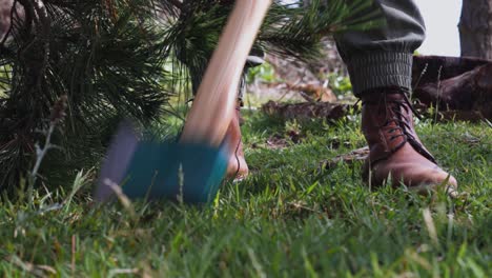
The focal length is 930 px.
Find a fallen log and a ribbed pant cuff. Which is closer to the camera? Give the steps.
Fallen log: at (306, 110), depth ≈ 325.9 cm
Ribbed pant cuff: at (381, 71), depth ≈ 164.4 cm
Compare the depths: 164.4 < 325.9
Answer: ribbed pant cuff
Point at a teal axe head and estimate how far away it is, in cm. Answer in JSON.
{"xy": [161, 169], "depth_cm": 136.4}
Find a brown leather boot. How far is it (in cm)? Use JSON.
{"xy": [397, 145], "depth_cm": 164.2}
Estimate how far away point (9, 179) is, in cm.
151.3
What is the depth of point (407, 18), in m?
1.661
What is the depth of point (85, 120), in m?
1.589
